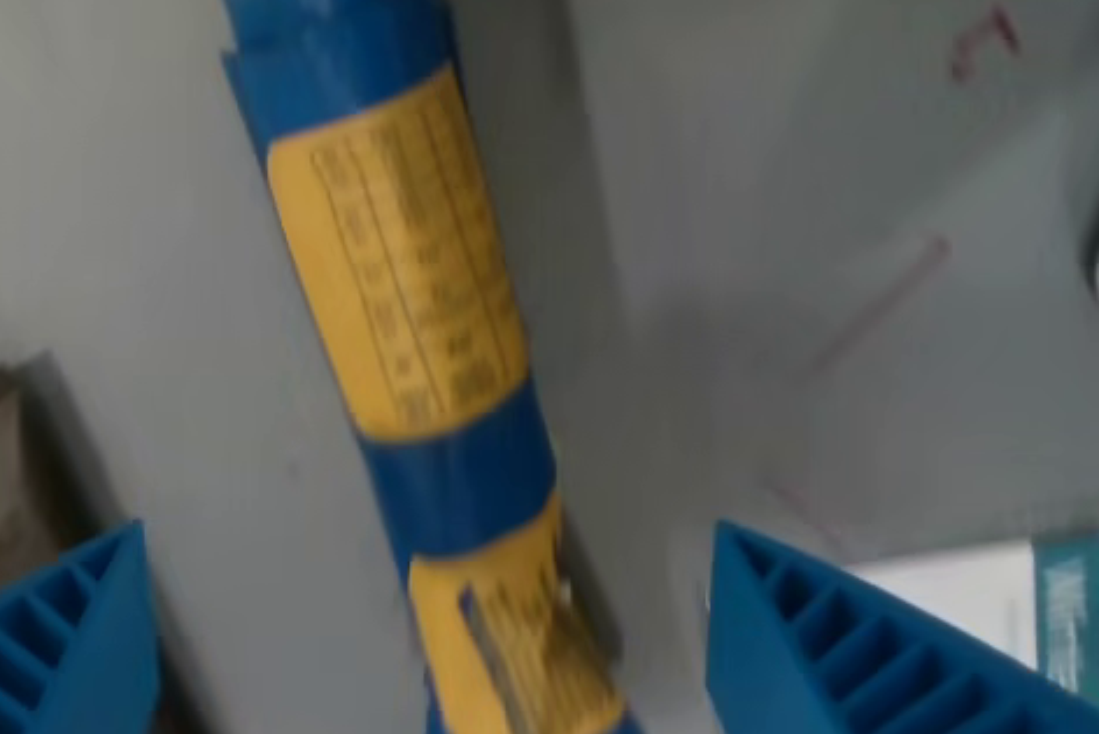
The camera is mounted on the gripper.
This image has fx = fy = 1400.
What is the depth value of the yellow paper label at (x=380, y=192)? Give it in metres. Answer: 0.209
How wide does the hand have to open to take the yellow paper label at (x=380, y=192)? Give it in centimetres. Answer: 3.1
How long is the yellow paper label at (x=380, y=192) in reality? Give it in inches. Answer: 1.9
